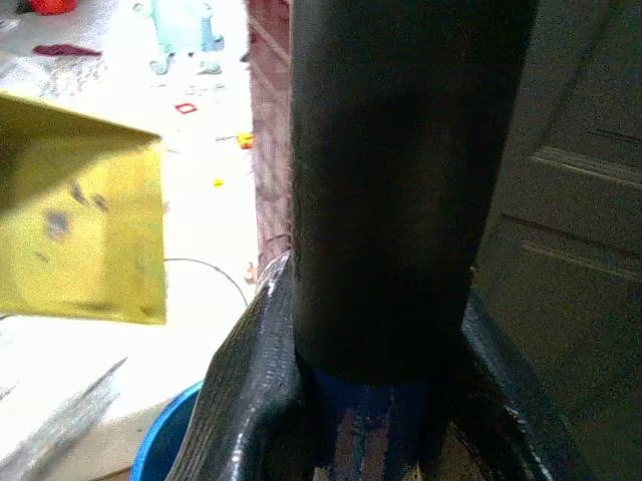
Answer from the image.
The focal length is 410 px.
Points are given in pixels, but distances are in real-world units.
* **point column 17, row 247 to point column 313, row 442 dist:** 51.7 cm
* **point column 559, row 160 to point column 90, row 116 dist:** 50.8 cm
* **point column 436, row 401 to point column 53, row 272 dist:** 50.6 cm
